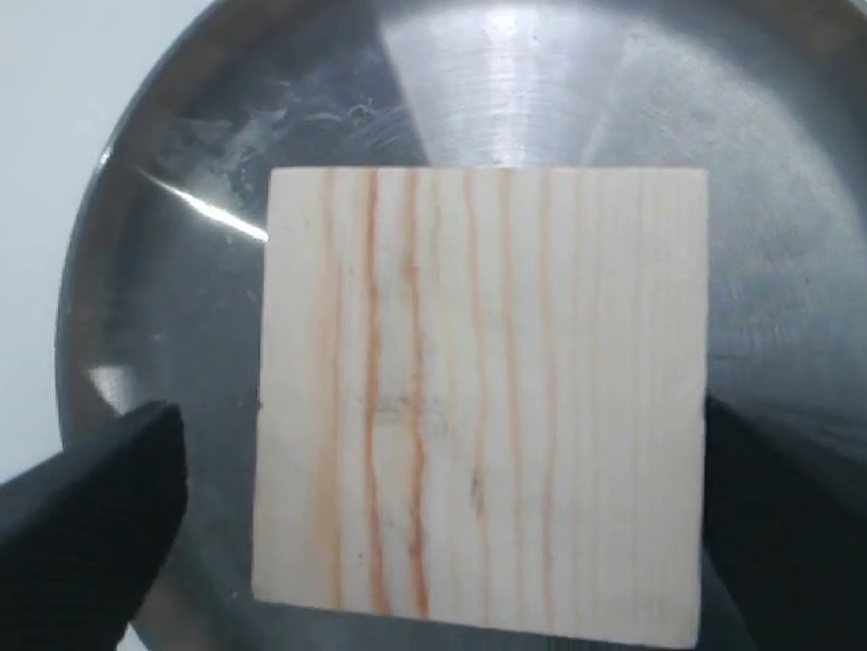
Which way is the plate at pixel 542,82 from the gripper, left or right?
right
Please find the distance between the cube at pixel 488,381 and the gripper's fingertips. Use m. Number only.
0.019
Tool tip moves 0.04 m along its heading. Still short of the plate at pixel 542,82 afterwards? True or false?
True.
